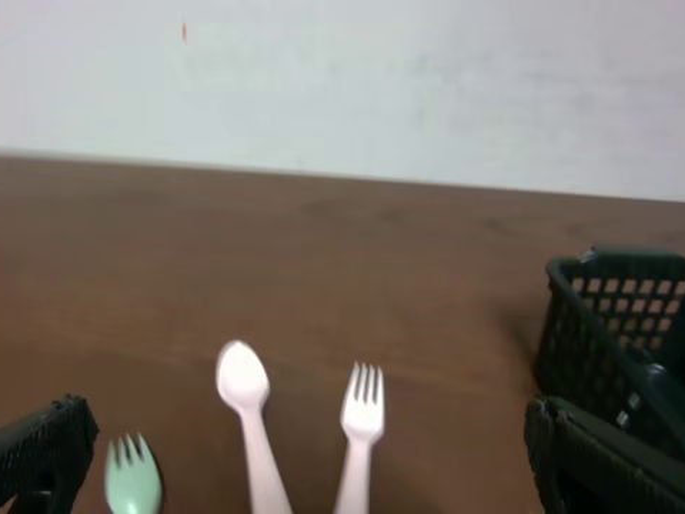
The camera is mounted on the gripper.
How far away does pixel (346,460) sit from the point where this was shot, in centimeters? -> 27 centimeters
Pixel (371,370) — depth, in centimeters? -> 33 centimeters
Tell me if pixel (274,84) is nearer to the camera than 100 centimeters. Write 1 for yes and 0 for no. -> 1
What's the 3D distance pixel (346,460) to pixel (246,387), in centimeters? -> 8 centimeters
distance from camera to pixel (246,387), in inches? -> 12 inches
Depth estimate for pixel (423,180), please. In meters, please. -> 0.62 meters
